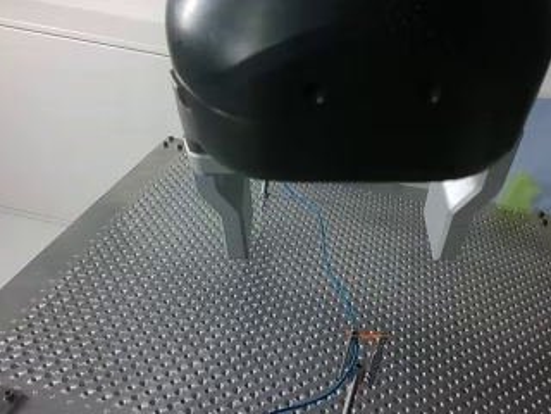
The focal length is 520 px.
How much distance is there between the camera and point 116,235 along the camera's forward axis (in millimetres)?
809

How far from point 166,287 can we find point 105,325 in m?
0.098

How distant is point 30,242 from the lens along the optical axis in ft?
6.162

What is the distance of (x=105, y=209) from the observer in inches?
34.18

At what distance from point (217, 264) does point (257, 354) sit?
0.596ft

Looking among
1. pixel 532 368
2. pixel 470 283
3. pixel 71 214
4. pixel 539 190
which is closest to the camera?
pixel 532 368

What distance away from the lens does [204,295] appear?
71.3 cm

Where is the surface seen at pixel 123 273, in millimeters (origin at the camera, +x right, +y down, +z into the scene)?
(-211, 92, 736)

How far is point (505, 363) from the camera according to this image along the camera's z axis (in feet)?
2.159

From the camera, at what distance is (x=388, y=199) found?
1004 mm

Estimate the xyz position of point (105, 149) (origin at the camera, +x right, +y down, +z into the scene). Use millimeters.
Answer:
(-557, -189, 1766)

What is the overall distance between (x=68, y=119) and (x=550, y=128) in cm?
141.3

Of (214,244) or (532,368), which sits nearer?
(532,368)

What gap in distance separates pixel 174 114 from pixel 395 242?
38.53 inches

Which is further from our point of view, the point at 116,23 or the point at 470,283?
the point at 116,23

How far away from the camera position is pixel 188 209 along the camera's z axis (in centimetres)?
89.5

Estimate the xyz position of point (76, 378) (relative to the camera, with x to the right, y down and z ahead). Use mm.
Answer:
(-216, 187, 578)

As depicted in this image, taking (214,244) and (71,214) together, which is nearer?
(214,244)

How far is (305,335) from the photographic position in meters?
0.667

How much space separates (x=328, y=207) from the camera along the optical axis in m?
0.949

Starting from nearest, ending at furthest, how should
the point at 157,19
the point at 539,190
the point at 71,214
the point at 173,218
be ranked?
the point at 173,218 < the point at 539,190 < the point at 157,19 < the point at 71,214

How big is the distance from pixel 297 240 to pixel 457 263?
0.871ft

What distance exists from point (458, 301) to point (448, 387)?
174 mm
